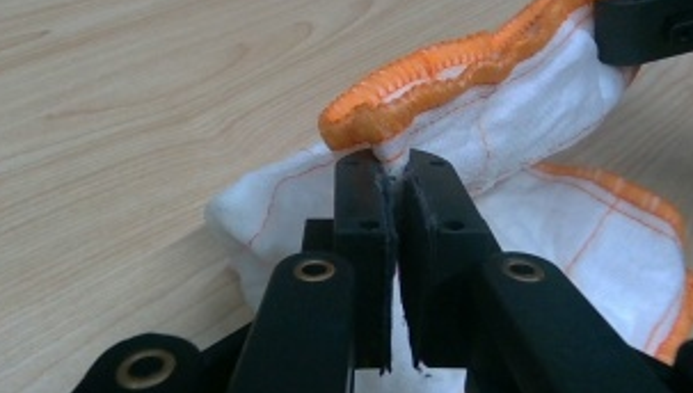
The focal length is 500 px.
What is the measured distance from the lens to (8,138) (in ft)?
0.64

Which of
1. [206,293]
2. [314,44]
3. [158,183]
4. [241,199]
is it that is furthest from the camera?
[314,44]

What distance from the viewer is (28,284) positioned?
0.16 m

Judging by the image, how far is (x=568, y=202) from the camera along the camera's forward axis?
201 mm

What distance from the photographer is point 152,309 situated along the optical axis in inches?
6.29

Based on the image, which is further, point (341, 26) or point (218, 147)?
point (341, 26)

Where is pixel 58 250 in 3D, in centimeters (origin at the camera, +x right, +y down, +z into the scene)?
(-9.8, 1.8, 16.8)

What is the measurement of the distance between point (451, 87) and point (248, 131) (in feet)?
0.42

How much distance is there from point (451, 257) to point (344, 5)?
25.0cm

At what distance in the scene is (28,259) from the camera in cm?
16.4

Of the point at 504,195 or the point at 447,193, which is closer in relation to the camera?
the point at 447,193

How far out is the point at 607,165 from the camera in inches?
9.38

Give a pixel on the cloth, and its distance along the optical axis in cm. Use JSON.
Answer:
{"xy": [499, 117], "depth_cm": 11.5}

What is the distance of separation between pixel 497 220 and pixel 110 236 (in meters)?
0.14

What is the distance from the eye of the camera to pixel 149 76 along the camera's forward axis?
0.748 ft

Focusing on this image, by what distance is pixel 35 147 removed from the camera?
193 mm

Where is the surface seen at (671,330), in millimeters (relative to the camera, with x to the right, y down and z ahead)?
(116, 48, 178)

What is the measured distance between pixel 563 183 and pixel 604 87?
2.34 inches
